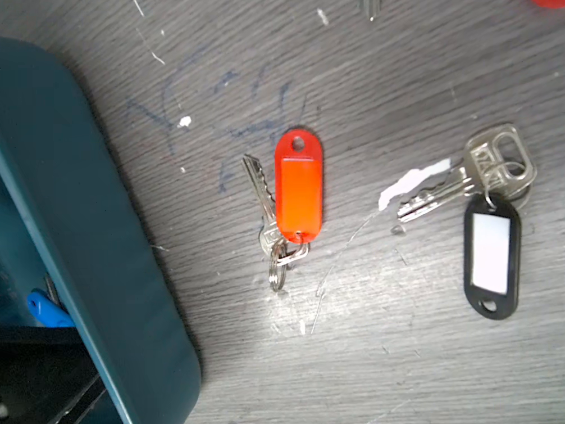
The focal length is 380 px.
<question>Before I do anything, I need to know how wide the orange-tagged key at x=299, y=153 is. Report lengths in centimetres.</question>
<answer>Roughly 2.2 cm.</answer>
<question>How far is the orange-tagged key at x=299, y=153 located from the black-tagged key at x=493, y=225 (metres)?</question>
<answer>Roughly 0.086 m.</answer>
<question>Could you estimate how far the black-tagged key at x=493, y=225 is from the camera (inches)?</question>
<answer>Roughly 5.8 in.</answer>
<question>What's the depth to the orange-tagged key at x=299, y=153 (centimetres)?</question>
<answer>Roughly 17.0 cm.</answer>
